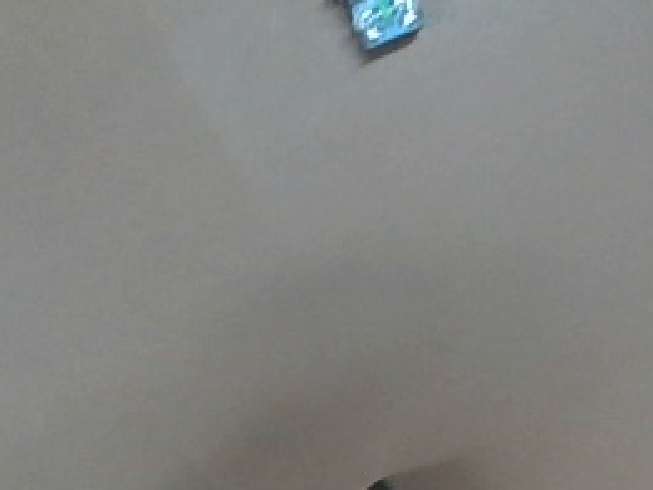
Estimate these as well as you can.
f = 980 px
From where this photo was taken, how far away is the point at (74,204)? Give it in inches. Looks like 22.2 in.
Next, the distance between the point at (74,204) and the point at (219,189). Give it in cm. Roughly 8.3 cm.
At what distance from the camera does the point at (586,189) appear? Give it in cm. Close to 55.3 cm.
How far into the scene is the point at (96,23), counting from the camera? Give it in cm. 55.1 cm from the camera.
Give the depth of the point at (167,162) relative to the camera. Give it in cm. Roughly 55.9 cm.
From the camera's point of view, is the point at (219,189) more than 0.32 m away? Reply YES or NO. YES
